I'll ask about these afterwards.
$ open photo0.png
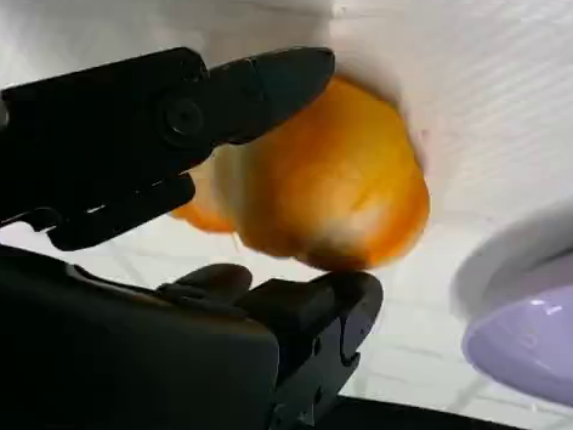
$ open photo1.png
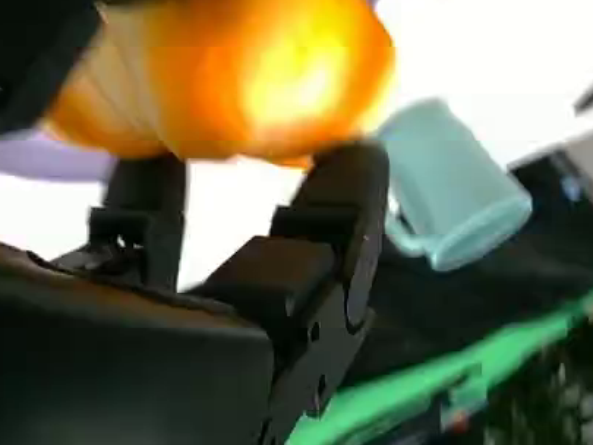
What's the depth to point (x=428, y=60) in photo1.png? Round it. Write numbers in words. Thirty-five centimetres
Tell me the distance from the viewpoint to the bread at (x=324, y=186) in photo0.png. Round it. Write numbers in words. Thirteen centimetres
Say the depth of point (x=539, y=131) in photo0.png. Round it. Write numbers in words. Fourteen centimetres
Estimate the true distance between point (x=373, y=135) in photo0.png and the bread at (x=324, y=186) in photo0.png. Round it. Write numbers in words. Two centimetres
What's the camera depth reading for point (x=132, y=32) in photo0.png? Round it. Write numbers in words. Fifteen centimetres
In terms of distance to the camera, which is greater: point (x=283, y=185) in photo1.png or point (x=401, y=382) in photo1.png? Point (x=401, y=382) in photo1.png
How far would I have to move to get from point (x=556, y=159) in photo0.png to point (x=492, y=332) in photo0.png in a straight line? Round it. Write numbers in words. Twelve centimetres
